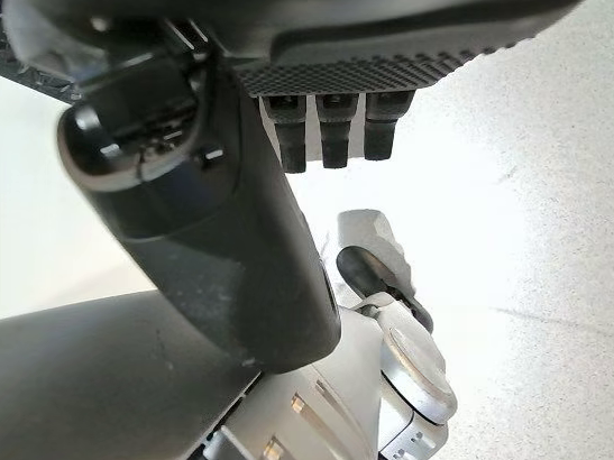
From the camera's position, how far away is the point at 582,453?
1.765 feet

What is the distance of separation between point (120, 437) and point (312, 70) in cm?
9.1

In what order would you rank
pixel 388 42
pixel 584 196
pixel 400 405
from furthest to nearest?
pixel 584 196 > pixel 400 405 > pixel 388 42

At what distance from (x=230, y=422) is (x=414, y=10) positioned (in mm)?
95

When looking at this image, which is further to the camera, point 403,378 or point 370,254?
point 370,254

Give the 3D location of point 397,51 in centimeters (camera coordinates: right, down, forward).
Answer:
(1.8, -3.5, 6.6)

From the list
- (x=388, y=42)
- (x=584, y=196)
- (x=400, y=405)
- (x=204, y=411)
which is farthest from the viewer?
(x=584, y=196)

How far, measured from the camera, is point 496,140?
0.569m

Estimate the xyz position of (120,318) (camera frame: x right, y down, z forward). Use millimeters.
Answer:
(-53, 25, 98)

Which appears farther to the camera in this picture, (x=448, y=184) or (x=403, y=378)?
(x=448, y=184)

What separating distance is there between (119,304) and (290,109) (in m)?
0.094

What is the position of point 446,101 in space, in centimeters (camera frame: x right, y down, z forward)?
(24.2, -22.4, 59.3)

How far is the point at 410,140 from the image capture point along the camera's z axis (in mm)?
608

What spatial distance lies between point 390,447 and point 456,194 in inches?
17.99

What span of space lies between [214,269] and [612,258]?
0.670m

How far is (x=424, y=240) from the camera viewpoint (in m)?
0.599

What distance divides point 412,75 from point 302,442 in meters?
0.106

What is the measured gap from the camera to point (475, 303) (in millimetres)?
580

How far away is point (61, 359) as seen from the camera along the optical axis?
0.079 m

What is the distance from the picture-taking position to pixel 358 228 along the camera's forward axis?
0.633 metres

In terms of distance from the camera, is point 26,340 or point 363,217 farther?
point 363,217

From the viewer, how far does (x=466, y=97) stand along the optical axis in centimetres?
58.4

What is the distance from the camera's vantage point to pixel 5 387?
0.219 ft
